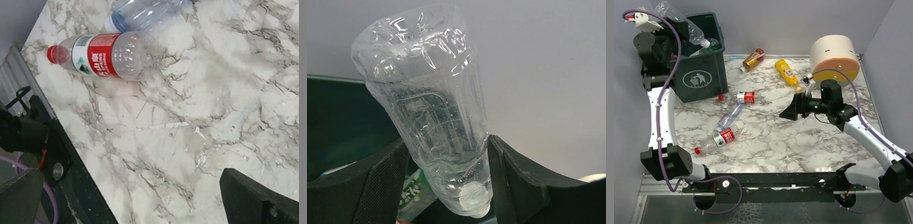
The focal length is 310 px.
Prompt: which way to nudge the arm for the red-labelled bottle near 107,55, left or right
Reply in plain English.
Response: Should be left.

Prompt: How far away along the pointing direction is the red-labelled bottle near 107,55 from the gripper fingertips? Reply in plain English.
Response: Something like 25.8 cm.

